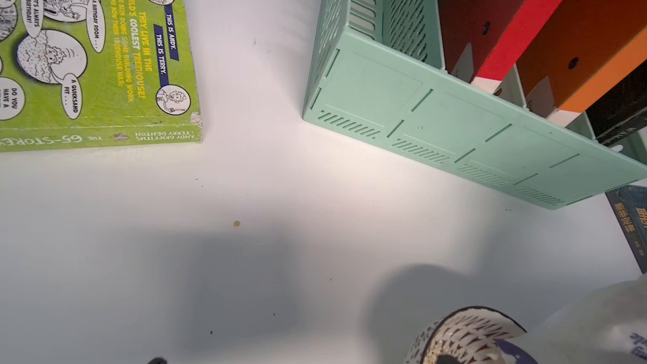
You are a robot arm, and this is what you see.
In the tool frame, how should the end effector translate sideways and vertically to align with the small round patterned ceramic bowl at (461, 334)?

4.6 in to the right; 3.2 in down.

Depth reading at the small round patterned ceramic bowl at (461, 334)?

7.9 in.

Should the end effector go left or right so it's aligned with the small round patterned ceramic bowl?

Right.

